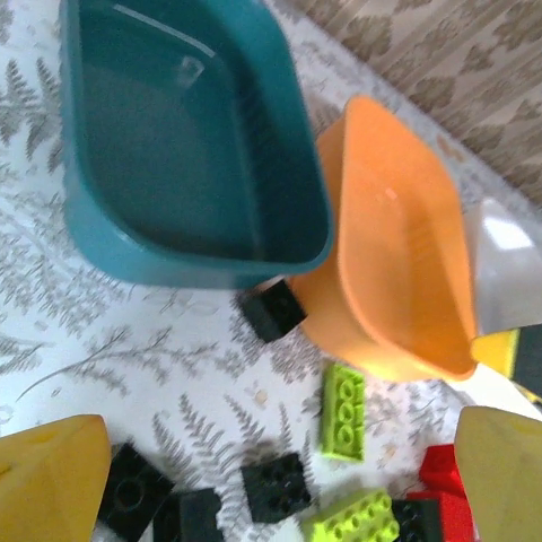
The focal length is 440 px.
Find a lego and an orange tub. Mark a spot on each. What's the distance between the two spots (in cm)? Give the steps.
Lego: pixel (276, 490), depth ≈ 24.3 cm
Orange tub: pixel (388, 302), depth ≈ 40.7 cm
Difference in the image plane ≈ 14.1 cm
Depth difference = 40.7 - 24.3 = 16.4 cm
Distance = √(difference in the image plane² + depth difference²) = √(14.1² + 16.4²) = 21.6 cm
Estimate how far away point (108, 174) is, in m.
0.27
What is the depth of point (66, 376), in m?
0.22
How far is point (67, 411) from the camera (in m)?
0.21
